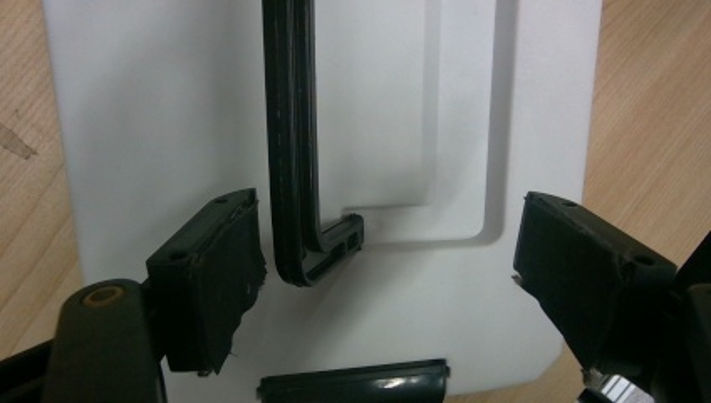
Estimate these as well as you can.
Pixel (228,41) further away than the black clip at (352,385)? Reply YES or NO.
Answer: NO
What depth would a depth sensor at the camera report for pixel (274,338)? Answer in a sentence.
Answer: I'd estimate 135 millimetres.
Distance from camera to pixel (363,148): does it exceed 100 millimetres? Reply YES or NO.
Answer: YES
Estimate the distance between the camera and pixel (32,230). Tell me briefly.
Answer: 133 millimetres from the camera.
